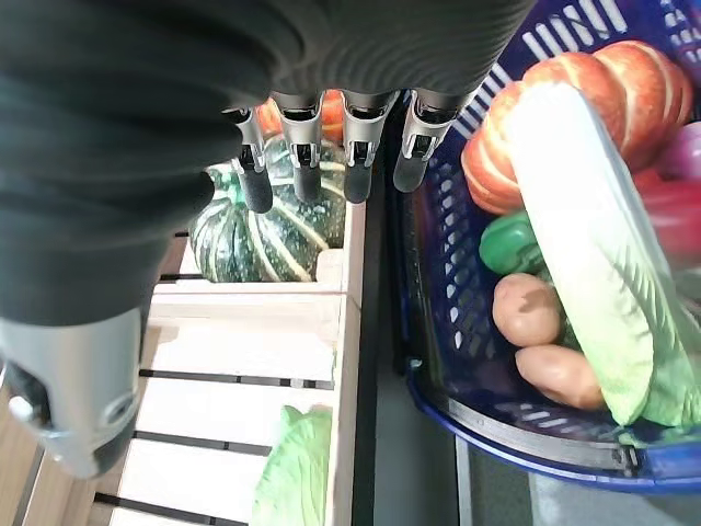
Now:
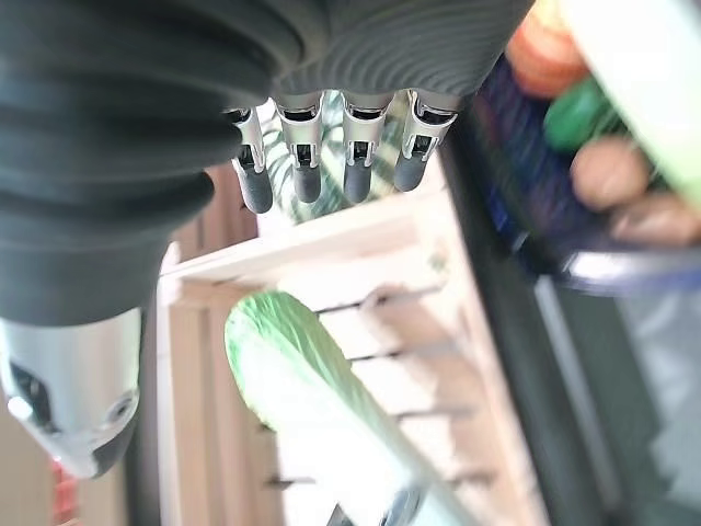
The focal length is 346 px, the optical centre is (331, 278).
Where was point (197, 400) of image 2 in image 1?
hidden
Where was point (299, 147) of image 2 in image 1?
on the gripper
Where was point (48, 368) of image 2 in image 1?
on the gripper
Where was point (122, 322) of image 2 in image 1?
on the gripper
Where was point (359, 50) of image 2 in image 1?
on the gripper
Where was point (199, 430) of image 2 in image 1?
[57, 464]
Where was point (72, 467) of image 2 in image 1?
on the gripper
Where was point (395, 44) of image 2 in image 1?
on the gripper
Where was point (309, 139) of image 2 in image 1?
on the gripper
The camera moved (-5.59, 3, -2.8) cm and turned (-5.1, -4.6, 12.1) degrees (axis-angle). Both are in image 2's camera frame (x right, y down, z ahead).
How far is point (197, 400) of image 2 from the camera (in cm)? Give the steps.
In image 1: hidden, so can't triangulate
Depth by eye: about 47.8 cm
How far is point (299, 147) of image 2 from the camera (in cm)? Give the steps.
In image 1: it moves with the camera, so can't triangulate
Depth by eye: about 15.5 cm
